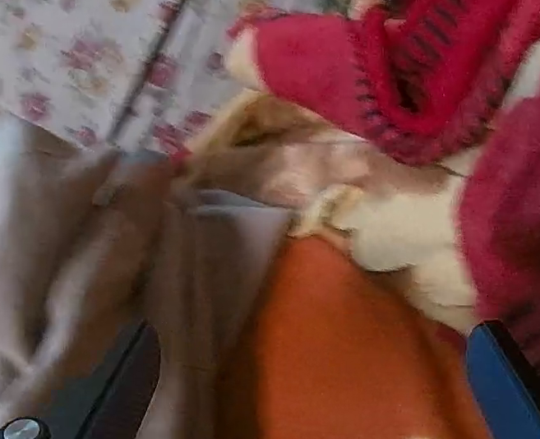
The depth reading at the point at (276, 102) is 0.326 m.
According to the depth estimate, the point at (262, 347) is 0.213 m from the camera.
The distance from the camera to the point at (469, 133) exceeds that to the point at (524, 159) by 0.065 m.
